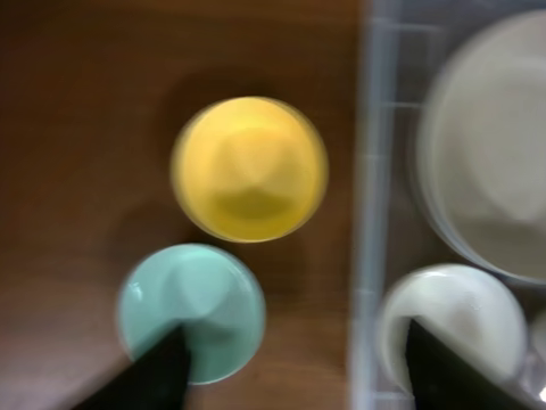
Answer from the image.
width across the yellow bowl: 5.5 in.
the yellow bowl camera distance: 13.8 in.
